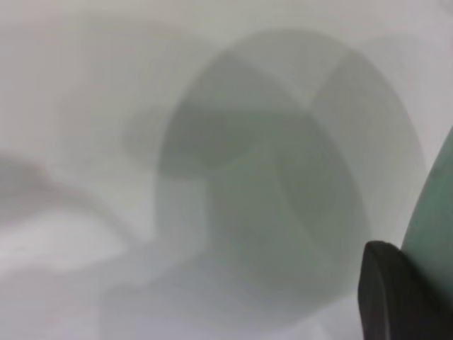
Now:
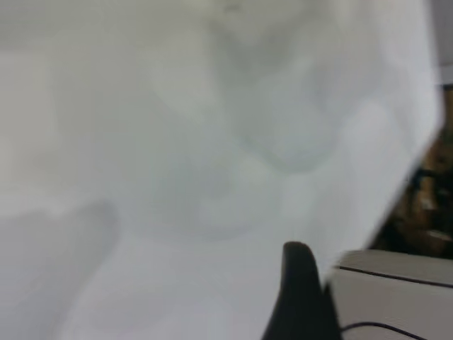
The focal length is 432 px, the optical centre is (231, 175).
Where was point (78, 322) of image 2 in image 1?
out of view
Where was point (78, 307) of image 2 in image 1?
out of view
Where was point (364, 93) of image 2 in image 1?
out of view
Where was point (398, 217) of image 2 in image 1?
out of view
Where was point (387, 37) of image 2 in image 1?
out of view
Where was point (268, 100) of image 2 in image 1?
out of view
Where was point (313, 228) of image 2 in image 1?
out of view
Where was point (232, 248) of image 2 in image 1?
out of view
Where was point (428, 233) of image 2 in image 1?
out of view
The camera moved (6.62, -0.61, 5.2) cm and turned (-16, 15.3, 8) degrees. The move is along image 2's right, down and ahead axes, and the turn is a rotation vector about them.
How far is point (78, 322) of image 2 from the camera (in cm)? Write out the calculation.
Same point in image 1: out of view, so can't triangulate
Depth by eye ≈ 19.7 cm
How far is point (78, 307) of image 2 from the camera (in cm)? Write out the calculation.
Same point in image 1: out of view, so can't triangulate
Depth by eye ≈ 19.7 cm
